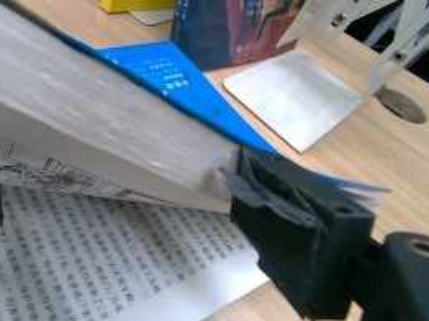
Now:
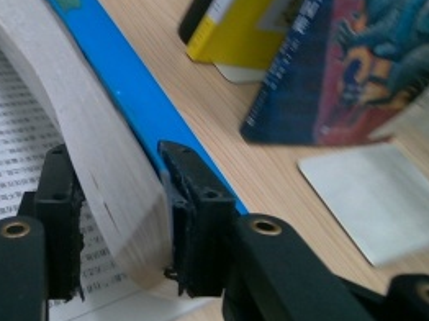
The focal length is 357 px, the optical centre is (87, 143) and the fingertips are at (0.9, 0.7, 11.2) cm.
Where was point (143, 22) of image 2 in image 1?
out of view
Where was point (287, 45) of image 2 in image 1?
out of view
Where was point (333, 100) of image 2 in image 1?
[238, 19]
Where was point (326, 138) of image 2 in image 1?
[242, 56]
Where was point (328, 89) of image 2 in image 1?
[231, 9]
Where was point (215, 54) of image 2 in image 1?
[127, 3]
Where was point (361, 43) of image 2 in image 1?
out of view
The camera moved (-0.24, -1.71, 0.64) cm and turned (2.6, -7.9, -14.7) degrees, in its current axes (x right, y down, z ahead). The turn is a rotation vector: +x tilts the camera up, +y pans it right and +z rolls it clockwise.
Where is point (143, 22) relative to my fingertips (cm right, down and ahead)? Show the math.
In image 1: out of view, so can't triangulate
Depth ≈ 34.0 cm
Right of the camera = (x - centre x) · depth / focal length = (143 - 87) · 34.0 / 357 = 5.3 cm
Down from the camera = (y - centre y) · depth / focal length = (22 - 143) · 34.0 / 357 = -11.5 cm
From the fingertips = (right, down, depth) - fingertips = (5.3, -11.5, 34.0) - (0.9, 0.7, 11.2) = (4.4, -12.2, 22.8) cm
Between the fingers? no
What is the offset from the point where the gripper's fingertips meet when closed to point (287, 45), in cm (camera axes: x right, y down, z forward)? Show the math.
In image 1: out of view, so can't triangulate
Depth ≈ 23.6 cm
Right of the camera = (x - centre x) · depth / focal length = (287 - 87) · 23.6 / 357 = 13.2 cm
Down from the camera = (y - centre y) · depth / focal length = (45 - 143) · 23.6 / 357 = -6.5 cm
From the fingertips = (right, down, depth) - fingertips = (13.2, -6.5, 23.6) - (0.9, 0.7, 11.2) = (12.3, -7.2, 12.4) cm
Between the fingers? no
